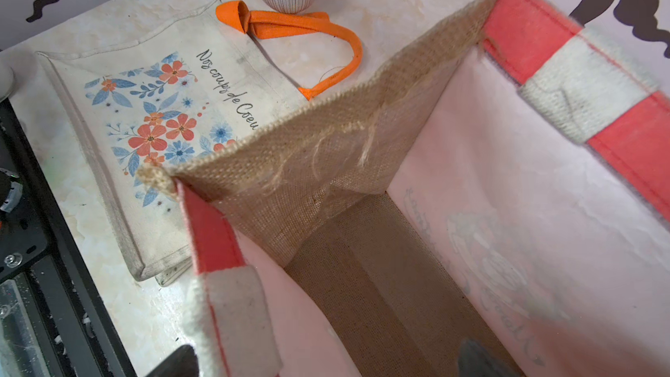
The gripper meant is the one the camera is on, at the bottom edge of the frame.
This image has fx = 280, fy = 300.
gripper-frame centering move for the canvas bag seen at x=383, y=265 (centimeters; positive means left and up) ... -6, -12
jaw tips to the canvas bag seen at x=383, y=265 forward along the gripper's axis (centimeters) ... 20
